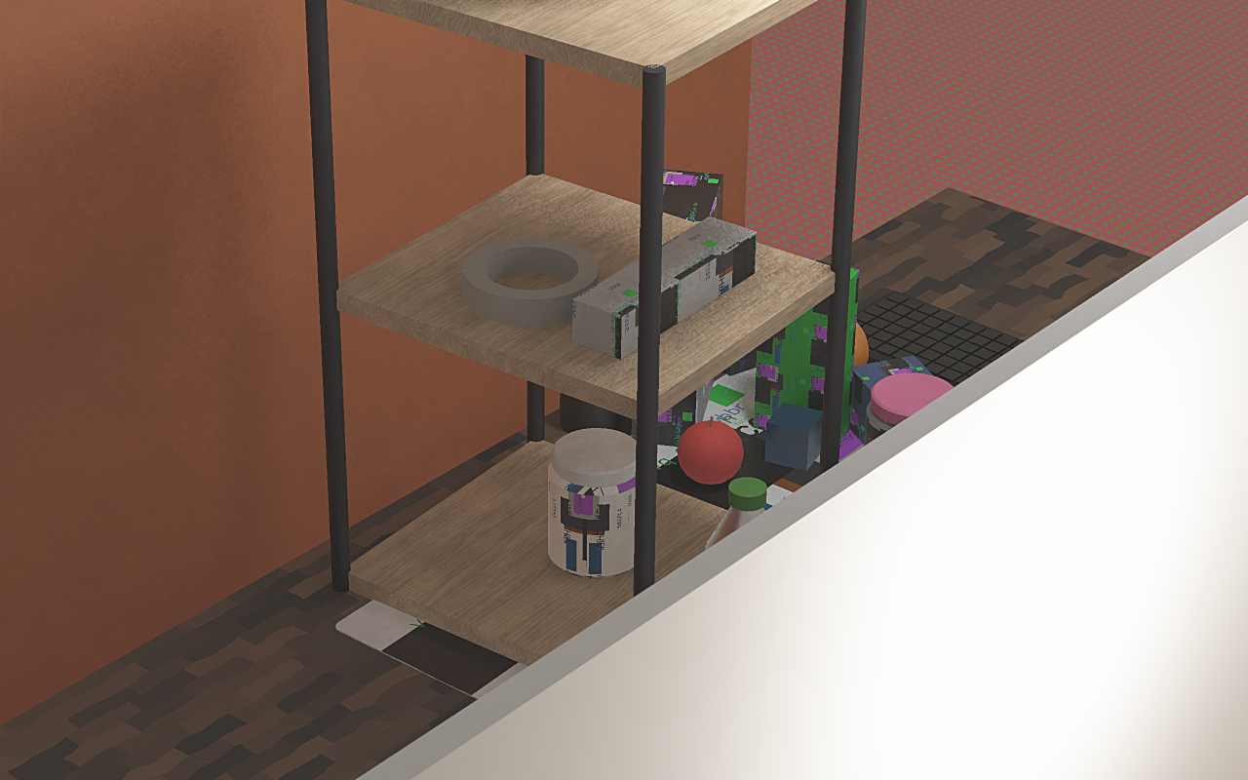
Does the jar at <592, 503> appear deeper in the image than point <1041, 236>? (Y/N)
N
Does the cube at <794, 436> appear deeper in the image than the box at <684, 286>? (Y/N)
Y
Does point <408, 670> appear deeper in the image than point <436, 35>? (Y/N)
N
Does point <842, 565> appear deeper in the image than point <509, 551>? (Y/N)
N
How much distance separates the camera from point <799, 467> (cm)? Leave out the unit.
254
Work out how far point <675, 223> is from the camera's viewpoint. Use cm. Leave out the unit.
233
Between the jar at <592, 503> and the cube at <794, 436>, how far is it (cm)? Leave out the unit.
29
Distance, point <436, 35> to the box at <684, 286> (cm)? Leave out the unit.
70
